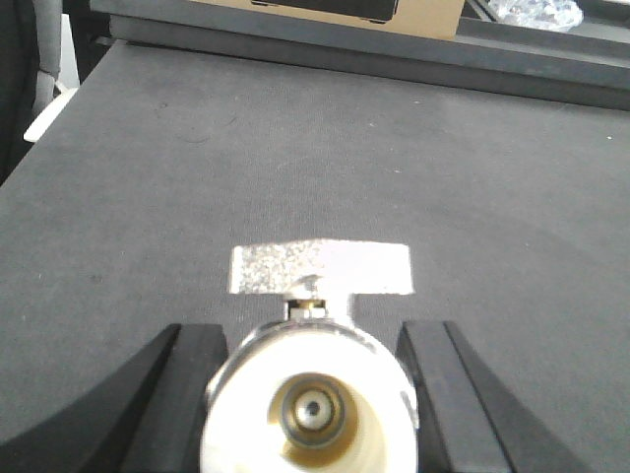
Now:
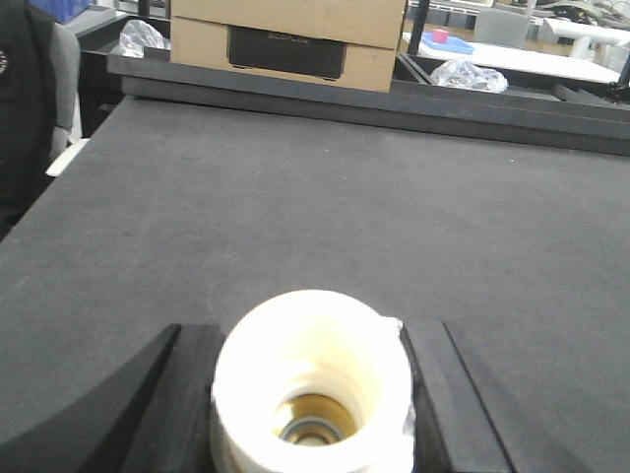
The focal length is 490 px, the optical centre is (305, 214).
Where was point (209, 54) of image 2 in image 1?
out of view
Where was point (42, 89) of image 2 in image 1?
[18, 26]
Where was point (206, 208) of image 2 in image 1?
[209, 226]
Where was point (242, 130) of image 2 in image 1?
[262, 93]
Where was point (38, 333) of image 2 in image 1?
out of view
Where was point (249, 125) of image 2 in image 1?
[271, 84]
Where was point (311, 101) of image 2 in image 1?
[352, 52]
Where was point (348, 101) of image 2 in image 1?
[400, 52]
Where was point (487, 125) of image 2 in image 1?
[578, 86]
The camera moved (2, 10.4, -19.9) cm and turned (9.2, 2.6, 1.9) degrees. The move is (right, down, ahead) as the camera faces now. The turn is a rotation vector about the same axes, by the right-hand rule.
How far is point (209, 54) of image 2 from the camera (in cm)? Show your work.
Match in image 1: out of view, so can't triangulate
Depth: about 106.3 cm
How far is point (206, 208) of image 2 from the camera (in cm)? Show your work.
Match in image 1: (209, 226)
Lens distortion: small
With the camera's turn undone = (209, 226) rotated by (-9.2, -2.6, -1.9) degrees = (186, 310)
Shift in y = 310 - 208 = 102 px
Pixels from centre = 310 - 214 = 96 px
Depth = (focal length * move down - pixels from centre * move ahead) / shift = (490 * 10.4 - 96 * (-19.9)) / 102 = (5096 - (-1910.4)) / 102 = 7006.4 / 102 = 68.7 cm
